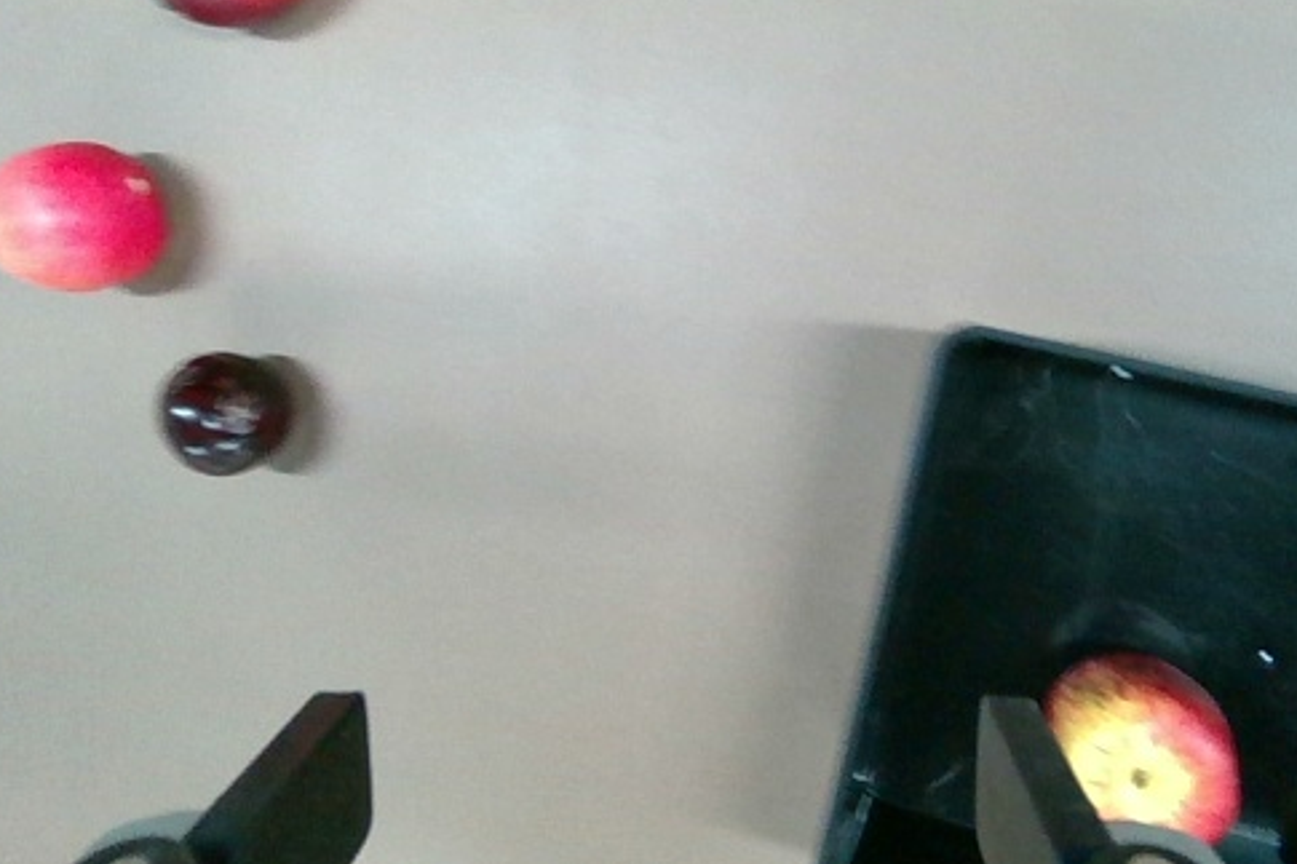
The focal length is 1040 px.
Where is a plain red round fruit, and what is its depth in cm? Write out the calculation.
Location: (73, 212)
Opposite edges: (70, 143), (70, 290)
Apparent size = 290 - 143 = 147 px
Actual size ≈ 7.2 cm
Depth = focal length * actual size / apparent size = 1040 * 7.2 / 147 = 50.9 cm
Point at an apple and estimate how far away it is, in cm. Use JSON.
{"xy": [1143, 734], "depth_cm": 39.1}
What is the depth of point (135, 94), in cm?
54.9
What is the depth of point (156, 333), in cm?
55.9
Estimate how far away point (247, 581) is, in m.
0.560
